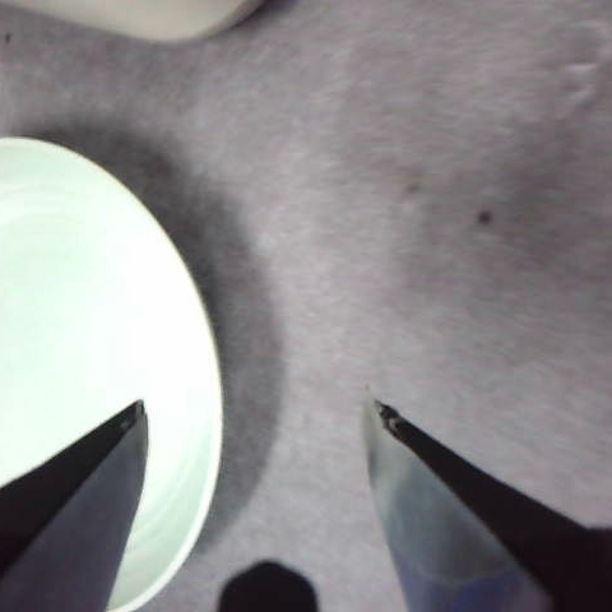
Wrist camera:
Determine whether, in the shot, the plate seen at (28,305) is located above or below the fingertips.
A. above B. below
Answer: A.
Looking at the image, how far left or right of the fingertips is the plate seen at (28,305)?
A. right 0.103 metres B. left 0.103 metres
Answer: B.
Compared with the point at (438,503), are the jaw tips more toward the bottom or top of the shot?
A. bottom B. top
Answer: B.
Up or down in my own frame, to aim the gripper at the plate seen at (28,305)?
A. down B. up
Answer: A.
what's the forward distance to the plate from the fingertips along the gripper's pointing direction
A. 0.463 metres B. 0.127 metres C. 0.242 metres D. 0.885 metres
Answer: B.
